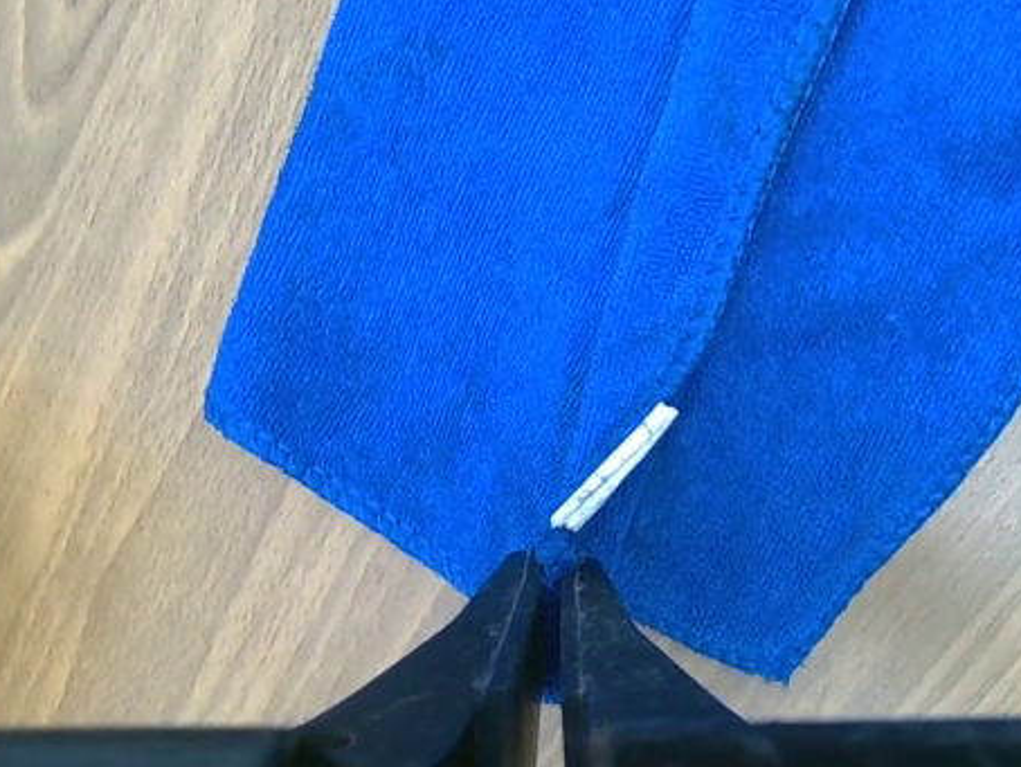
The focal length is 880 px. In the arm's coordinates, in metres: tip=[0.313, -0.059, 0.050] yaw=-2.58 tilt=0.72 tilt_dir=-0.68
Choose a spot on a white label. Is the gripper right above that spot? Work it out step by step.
White label: at (617, 468)
Where the gripper would land: (595, 528)
Error right in the picture ~ 0.007 m
Error up in the picture ~ 0.015 m
Picture right, in the arm's axes = (cos(yaw), sin(yaw)) = (cos(-2.58), sin(-2.58)) = (-0.846, -0.533)
Picture up, in the arm's axes = (-sin(yaw), cos(yaw)) = (0.533, -0.846)
Move = error right * picture right + error up * picture up = 0.007 * (-0.846, -0.533) + 0.015 * (0.533, -0.846) = (0.002, -0.016) m
Goal = tip + move = (0.313, -0.059) + (0.002, -0.016) = (0.315, -0.075) m
Length of the move = sqrt(0.002**2 + (-0.016)**2) = 0.016 m
Lined up (within 0.02 m)? 0.016 < 0.02, so yes
